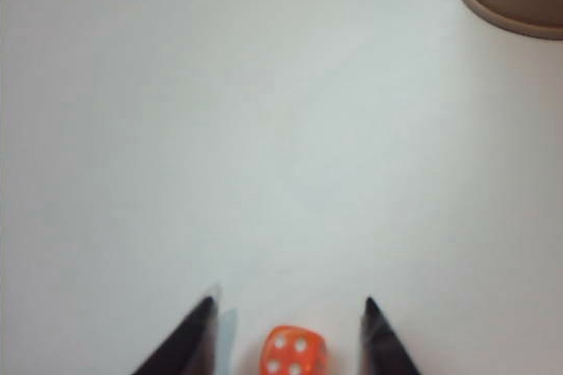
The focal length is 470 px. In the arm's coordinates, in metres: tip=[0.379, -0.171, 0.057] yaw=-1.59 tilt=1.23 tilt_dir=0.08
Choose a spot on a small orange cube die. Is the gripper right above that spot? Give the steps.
Small orange cube die: at (293, 349)
Spot straight below the gripper: (297, 326)
Gap right in the image ≈ 0.000 m
Gap up in the image ≈ -0.005 m
Image right, in the arm's axes = (cos(yaw), sin(yaw)) = (cos(-1.59), sin(-1.59)) = (-0.019, -1.000)
Image up, in the arm's axes = (-sin(yaw), cos(yaw)) = (1.000, -0.019)
Move = gap right * image right + gap up * image up = 0.000 * (-0.019, -1.000) + (-0.005) * (1.000, -0.019) = (-0.005, 0.000) m
Target = tip + move = (0.379, -0.171) + (-0.005, 0.000) = (0.374, -0.171) m
Length of the move = sqrt((-0.005)^2 + 0.000^2) = 0.005 m
Lined up (within 0.02 m)? 0.005 < 0.02, so yes
